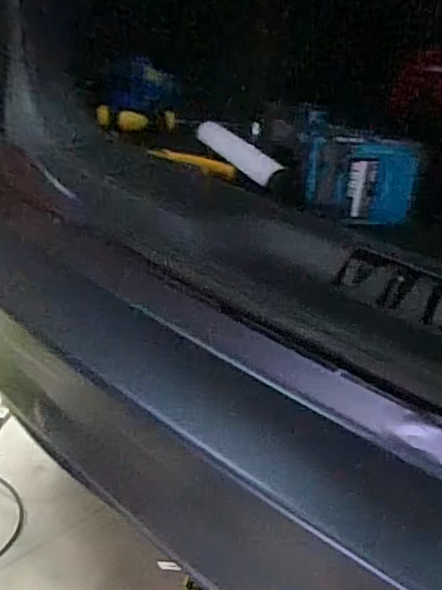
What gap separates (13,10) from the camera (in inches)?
31.33

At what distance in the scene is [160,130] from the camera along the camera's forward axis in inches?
36.69

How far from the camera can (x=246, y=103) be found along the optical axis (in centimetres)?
92.3

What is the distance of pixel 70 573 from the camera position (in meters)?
1.022

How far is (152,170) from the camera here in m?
0.698

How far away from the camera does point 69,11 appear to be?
0.835 m

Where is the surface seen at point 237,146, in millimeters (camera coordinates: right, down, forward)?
(27, -170, 777)

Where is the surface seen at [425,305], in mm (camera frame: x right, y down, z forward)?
(152, 10, 419)

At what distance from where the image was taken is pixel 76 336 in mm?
475

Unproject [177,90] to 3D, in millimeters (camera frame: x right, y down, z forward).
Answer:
(-51, -271, 922)

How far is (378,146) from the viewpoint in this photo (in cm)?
59.1

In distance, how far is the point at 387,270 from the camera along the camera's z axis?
46.0cm
